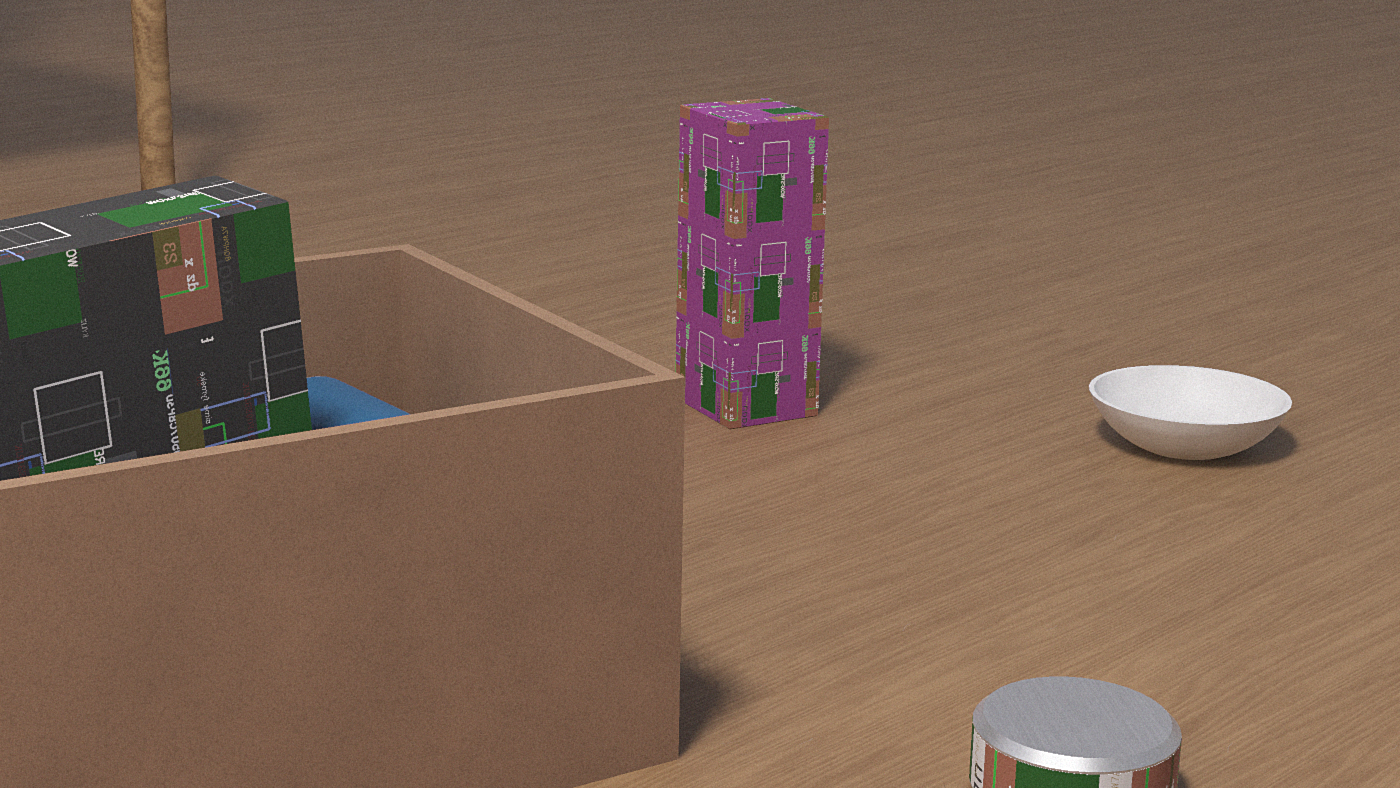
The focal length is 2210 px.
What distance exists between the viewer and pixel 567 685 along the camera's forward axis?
89.7cm

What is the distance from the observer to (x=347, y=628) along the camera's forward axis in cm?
83.4

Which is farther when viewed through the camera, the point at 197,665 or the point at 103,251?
the point at 103,251

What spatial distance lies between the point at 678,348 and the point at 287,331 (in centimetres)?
51.4

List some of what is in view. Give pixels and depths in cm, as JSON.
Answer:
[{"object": "box", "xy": [751, 259], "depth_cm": 134.3}, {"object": "can", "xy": [1072, 737], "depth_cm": 88.7}]

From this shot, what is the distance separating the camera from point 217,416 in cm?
91.5

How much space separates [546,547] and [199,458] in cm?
15.2

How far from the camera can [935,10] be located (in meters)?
3.322

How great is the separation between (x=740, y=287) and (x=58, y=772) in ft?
2.116

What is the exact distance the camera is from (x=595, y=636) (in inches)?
35.35

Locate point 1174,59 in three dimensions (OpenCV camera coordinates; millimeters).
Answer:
(622, -439, 2892)

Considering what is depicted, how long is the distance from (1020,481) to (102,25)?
2058 millimetres

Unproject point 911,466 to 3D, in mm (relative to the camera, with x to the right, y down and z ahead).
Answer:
(126, 43, 1309)

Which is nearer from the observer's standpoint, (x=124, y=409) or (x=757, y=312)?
(x=124, y=409)

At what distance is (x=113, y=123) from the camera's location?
2.312 meters

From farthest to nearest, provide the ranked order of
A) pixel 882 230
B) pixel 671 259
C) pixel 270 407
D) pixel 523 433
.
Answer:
1. pixel 882 230
2. pixel 671 259
3. pixel 270 407
4. pixel 523 433

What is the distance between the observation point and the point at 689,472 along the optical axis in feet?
4.236

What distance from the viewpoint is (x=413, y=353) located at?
42.91 inches
